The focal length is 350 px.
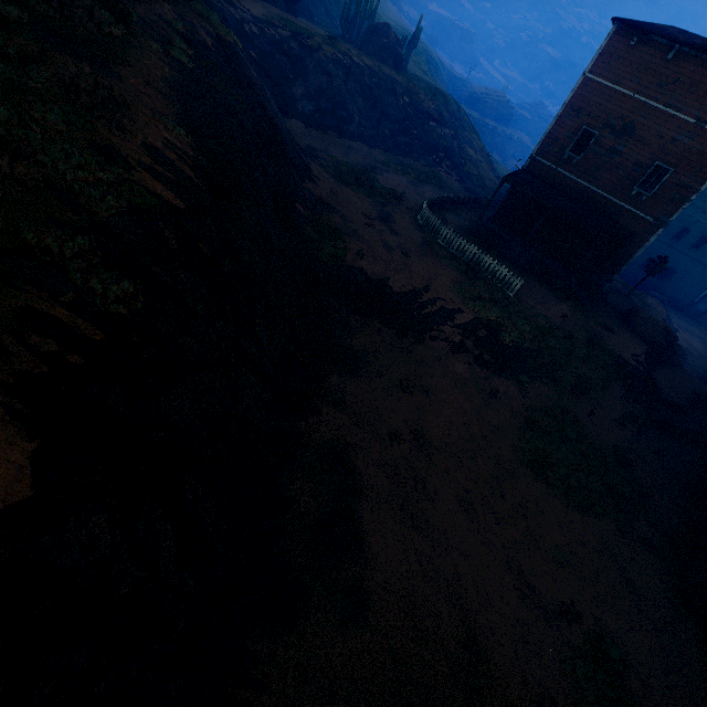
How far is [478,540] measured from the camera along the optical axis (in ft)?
31.9

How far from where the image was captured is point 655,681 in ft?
28.6

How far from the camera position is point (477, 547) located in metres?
9.57

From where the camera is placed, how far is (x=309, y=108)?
27.4 meters

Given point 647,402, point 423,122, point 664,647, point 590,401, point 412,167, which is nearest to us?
point 664,647

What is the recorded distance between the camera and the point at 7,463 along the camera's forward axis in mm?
3252

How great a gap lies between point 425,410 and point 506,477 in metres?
3.39

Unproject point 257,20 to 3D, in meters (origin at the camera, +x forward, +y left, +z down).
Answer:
(26.06, 7.05, -24.56)

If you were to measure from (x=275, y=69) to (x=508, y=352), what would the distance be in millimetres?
26447

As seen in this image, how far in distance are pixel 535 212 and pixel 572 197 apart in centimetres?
203

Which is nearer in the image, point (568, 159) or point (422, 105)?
point (568, 159)

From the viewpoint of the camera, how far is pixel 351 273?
50.0ft

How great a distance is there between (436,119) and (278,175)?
2928 centimetres

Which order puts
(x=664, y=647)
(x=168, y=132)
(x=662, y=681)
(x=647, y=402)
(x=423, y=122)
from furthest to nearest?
(x=423, y=122) → (x=647, y=402) → (x=664, y=647) → (x=662, y=681) → (x=168, y=132)

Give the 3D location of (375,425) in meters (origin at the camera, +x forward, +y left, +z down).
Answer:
(11.32, -0.69, 2.32)

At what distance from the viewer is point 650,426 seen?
58.7ft

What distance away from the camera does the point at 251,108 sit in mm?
13766

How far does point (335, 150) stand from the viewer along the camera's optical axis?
85.4ft

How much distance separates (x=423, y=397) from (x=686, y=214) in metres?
43.1

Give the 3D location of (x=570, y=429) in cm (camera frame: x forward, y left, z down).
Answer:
(1502, -923, 322)

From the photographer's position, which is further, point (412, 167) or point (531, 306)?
point (412, 167)

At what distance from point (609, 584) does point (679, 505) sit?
6.99 m

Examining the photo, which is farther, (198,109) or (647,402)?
(647,402)
